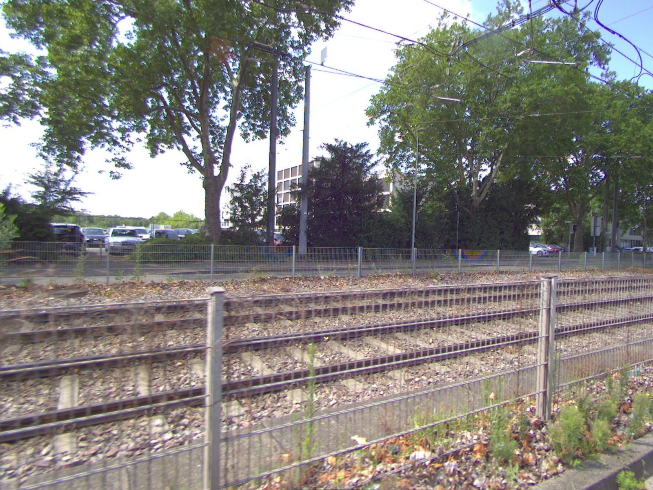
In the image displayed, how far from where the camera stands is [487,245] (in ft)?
105

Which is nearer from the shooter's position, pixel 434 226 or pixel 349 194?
pixel 349 194

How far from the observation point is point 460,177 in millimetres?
33087

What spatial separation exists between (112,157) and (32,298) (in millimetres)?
12048

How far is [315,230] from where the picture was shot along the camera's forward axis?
24.2 m

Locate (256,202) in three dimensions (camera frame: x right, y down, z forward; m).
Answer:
(-3.90, -2.28, 22.76)

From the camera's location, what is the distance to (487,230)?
106ft

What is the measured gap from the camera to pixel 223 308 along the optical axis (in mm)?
8611

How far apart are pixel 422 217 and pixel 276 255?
15.2m

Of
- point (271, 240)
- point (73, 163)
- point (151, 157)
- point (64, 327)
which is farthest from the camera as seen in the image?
point (151, 157)

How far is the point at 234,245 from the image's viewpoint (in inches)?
853

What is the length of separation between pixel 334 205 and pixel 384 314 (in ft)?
57.5

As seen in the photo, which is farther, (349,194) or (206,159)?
(349,194)

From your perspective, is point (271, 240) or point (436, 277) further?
point (271, 240)

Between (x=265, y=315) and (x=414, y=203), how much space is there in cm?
2371

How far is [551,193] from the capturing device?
116 feet

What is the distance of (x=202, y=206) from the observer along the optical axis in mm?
21210

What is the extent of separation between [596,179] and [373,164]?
26.2 meters

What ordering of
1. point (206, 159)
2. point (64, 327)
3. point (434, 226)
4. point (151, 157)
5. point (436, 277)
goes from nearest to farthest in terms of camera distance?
point (64, 327) < point (436, 277) < point (206, 159) < point (151, 157) < point (434, 226)

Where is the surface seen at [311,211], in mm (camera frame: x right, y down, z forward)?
(-888, -1906, 24150)

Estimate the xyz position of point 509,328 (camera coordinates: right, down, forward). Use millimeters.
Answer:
(3459, 1509, 7463)

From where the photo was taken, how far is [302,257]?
2378 cm

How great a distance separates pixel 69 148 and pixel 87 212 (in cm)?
288
